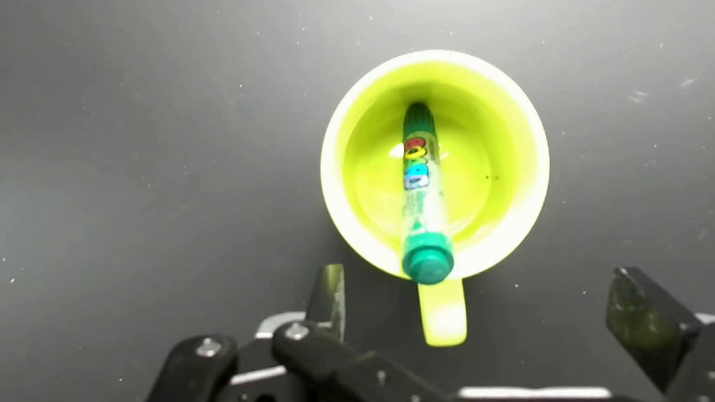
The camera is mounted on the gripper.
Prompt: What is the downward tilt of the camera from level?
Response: About 86 deg.

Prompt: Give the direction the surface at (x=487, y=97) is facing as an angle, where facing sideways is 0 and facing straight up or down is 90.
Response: About 2 deg.

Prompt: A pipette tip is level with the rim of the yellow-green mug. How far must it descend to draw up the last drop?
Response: About 9.4 centimetres.

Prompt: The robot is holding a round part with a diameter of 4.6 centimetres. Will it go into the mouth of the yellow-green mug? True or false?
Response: True.

